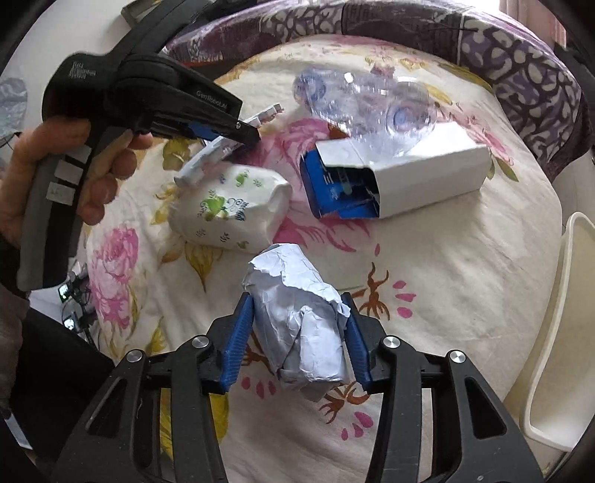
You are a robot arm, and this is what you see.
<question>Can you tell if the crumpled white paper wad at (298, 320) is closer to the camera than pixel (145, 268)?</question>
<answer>Yes</answer>
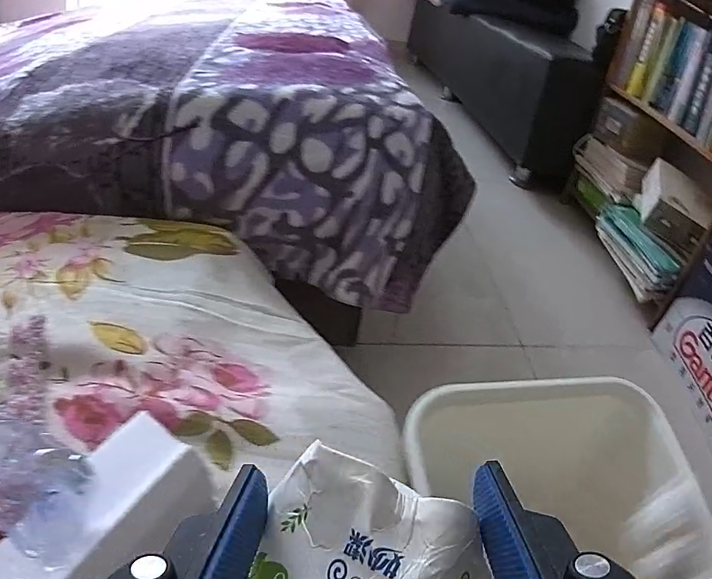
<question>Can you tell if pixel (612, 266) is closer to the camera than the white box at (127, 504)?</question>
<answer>No</answer>
